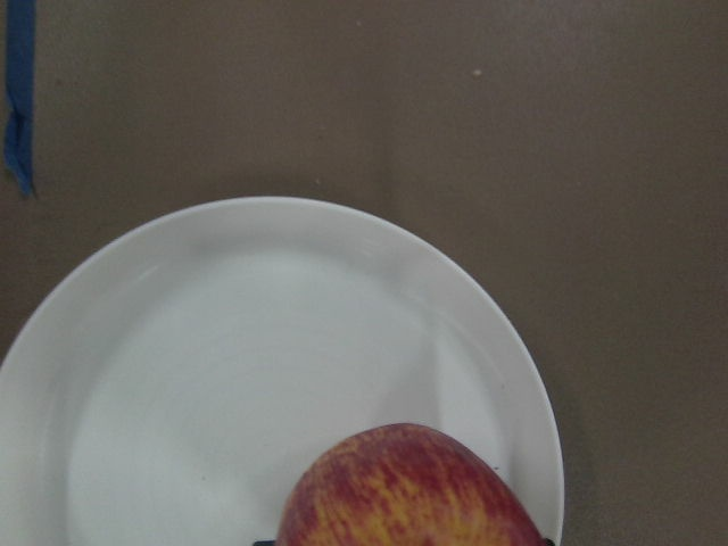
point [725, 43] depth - 8 in
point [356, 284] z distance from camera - 7 in
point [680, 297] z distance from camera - 7 in
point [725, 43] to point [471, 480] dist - 7 in
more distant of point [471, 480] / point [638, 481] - point [638, 481]
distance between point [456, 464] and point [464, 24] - 6 in
